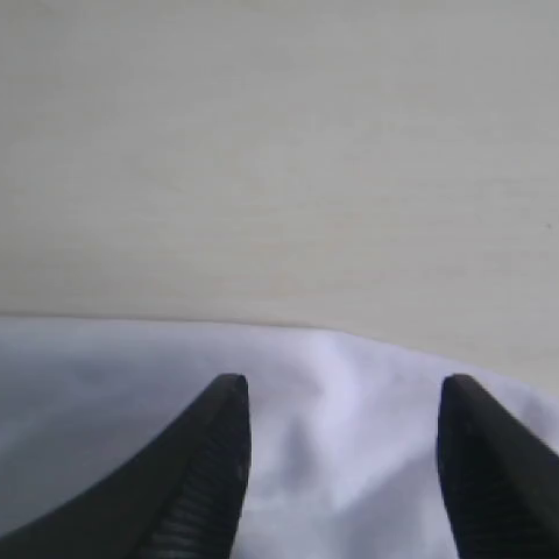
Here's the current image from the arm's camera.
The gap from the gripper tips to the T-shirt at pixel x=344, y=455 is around 0.061 meters.
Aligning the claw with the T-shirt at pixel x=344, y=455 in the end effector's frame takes 0.002 meters to the right and 0.045 meters down.
